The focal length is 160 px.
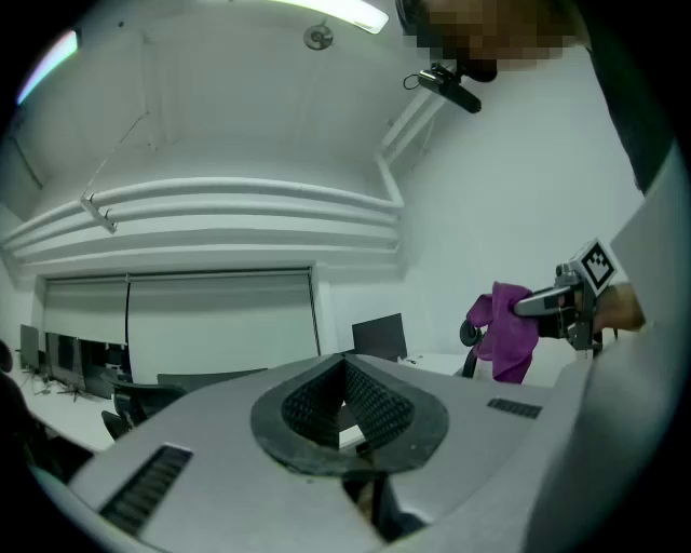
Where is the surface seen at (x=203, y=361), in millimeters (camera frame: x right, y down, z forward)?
(-1109, 681, 959)

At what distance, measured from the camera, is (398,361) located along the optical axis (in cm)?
136.8

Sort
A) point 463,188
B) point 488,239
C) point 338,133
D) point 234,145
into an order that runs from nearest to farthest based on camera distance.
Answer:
1. point 488,239
2. point 463,188
3. point 234,145
4. point 338,133

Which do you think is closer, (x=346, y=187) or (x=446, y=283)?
(x=446, y=283)

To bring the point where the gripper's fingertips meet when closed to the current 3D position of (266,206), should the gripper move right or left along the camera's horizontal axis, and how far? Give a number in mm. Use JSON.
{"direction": "left", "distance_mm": 515}

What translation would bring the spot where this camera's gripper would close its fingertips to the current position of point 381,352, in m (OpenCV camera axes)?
(0.291, 0.560, 1.091)

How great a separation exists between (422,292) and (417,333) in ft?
1.48

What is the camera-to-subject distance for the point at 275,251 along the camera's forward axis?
127.7 centimetres

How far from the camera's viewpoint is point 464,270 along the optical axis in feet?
4.14

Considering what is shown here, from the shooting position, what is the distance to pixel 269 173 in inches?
55.49

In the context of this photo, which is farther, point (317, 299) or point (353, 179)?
point (353, 179)

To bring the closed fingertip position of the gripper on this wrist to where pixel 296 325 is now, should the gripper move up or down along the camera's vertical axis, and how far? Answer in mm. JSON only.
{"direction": "down", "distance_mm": 390}

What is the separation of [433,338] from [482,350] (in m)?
1.51

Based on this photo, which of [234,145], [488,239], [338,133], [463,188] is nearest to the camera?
[488,239]

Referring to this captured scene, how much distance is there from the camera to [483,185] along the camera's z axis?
3.469ft

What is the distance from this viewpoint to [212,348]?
102.3cm

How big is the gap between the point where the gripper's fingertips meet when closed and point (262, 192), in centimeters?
101.2

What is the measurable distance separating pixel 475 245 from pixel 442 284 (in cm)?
48.1

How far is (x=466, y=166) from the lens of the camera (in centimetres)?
115.2

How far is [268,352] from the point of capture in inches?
47.29

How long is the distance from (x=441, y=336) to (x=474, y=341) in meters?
0.94

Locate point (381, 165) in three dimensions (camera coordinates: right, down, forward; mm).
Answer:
(375, -1093, 1421)

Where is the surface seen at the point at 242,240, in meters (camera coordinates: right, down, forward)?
(-0.827, -0.286, 1.187)

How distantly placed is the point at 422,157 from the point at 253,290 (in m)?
2.31

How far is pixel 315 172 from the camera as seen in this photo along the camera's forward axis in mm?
1665

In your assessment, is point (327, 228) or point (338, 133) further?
point (338, 133)

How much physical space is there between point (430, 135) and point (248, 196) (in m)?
2.08
